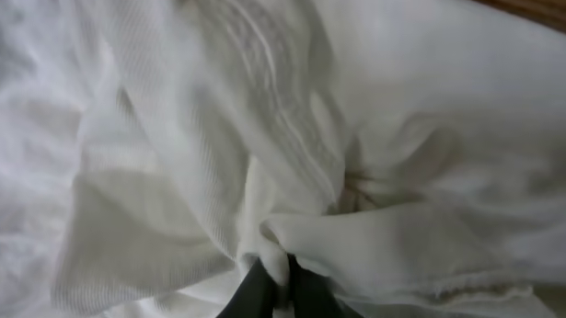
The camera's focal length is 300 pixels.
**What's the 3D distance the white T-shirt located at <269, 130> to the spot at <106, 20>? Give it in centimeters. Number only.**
5.7

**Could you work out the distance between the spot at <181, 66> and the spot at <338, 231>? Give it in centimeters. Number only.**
6.7

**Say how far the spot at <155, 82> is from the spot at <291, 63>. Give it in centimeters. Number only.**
4.2

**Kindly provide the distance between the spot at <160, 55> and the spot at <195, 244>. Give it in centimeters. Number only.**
6.4

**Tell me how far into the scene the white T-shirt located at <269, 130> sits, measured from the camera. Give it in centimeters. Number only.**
8.8

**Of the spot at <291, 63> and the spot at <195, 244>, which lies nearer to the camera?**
spot at <291, 63>

